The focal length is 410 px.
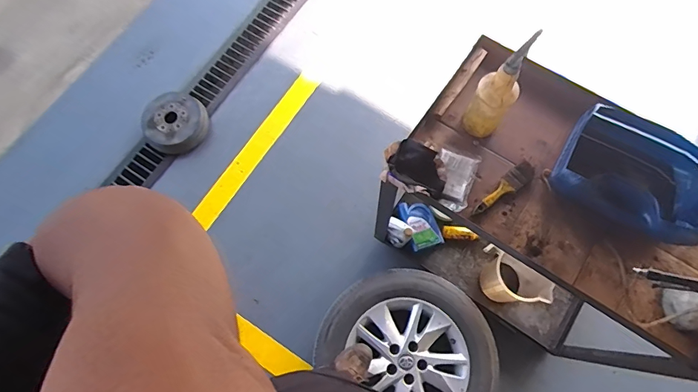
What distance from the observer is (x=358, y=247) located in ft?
5.65

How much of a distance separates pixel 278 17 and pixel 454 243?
4.901 ft

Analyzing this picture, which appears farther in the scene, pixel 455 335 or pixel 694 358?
pixel 455 335

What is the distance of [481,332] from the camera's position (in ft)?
4.73

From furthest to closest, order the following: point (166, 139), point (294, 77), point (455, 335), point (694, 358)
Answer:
point (294, 77)
point (166, 139)
point (455, 335)
point (694, 358)

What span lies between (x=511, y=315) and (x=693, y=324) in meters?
0.78

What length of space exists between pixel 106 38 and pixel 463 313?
189.9 centimetres

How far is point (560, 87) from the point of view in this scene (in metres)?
1.00

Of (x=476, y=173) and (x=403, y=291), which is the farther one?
(x=403, y=291)

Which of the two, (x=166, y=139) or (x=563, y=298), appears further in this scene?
(x=166, y=139)

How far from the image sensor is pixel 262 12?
6.965ft

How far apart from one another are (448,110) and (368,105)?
86.5cm

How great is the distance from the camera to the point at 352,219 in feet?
5.79

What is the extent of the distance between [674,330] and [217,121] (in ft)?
5.50

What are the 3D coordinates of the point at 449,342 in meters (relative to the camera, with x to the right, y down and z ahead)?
(0.352, 0.513, 1.448)

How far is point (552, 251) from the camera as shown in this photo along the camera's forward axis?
91.8 cm

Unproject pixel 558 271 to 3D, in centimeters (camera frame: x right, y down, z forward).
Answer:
(47.0, 16.9, 93.0)

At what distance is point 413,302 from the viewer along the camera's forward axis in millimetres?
1486

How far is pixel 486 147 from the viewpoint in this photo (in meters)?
1.01

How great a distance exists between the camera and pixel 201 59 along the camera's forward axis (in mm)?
2169

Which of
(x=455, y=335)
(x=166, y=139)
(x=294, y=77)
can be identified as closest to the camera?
(x=455, y=335)

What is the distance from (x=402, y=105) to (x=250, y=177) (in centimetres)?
86.0

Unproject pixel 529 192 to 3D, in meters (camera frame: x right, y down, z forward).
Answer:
(0.423, -0.008, 0.969)
